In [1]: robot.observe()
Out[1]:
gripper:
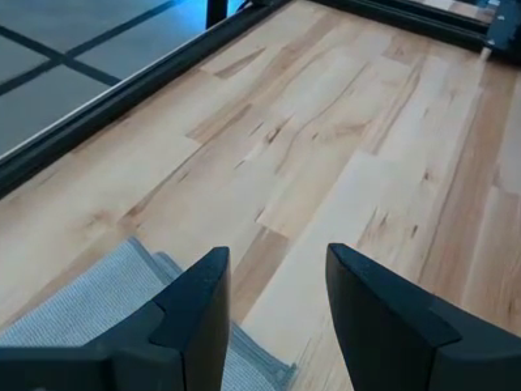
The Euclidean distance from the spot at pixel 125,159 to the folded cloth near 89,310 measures 17.3 cm.
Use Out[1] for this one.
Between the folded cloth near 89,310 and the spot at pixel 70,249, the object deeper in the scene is the spot at pixel 70,249.
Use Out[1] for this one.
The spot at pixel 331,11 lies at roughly 68.8 cm from the camera.
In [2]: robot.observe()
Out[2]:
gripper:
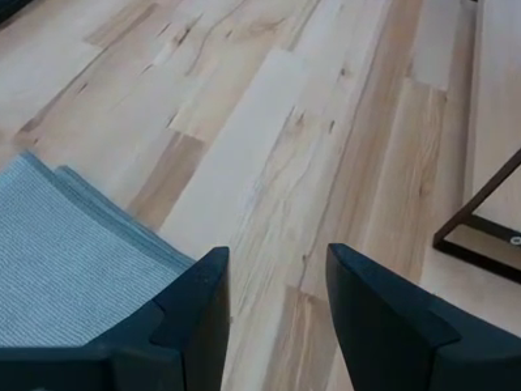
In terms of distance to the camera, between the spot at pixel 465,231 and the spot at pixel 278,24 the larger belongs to the spot at pixel 278,24.
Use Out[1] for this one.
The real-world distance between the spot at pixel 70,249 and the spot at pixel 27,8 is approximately 255.5 cm.
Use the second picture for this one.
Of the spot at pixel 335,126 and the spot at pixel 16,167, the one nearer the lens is the spot at pixel 16,167.
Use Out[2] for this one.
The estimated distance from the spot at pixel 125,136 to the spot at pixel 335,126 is 17.6 cm.
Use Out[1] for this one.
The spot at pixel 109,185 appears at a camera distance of 37.0 cm.
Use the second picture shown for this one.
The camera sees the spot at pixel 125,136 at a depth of 32.1 cm.
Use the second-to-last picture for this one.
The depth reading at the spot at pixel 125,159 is 39.7 cm.
